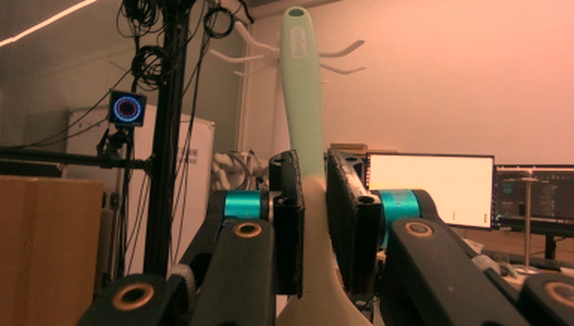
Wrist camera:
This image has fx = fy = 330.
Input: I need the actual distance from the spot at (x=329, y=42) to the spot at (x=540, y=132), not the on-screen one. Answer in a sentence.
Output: A string stretched from the spot at (x=329, y=42) to the spot at (x=540, y=132) would measure 202 centimetres.
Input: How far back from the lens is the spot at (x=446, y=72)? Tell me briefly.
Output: The camera depth at the spot at (x=446, y=72) is 280 centimetres.
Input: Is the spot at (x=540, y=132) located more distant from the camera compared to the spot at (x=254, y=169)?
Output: No
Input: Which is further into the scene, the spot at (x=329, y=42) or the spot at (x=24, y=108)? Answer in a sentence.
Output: Checking the spot at (x=329, y=42) against the spot at (x=24, y=108), the farther from the camera turns out to be the spot at (x=329, y=42).
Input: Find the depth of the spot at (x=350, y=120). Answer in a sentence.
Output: The distance between the lens and the spot at (x=350, y=120) is 323 centimetres.
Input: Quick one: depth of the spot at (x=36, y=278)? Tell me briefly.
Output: The camera depth at the spot at (x=36, y=278) is 150 centimetres.
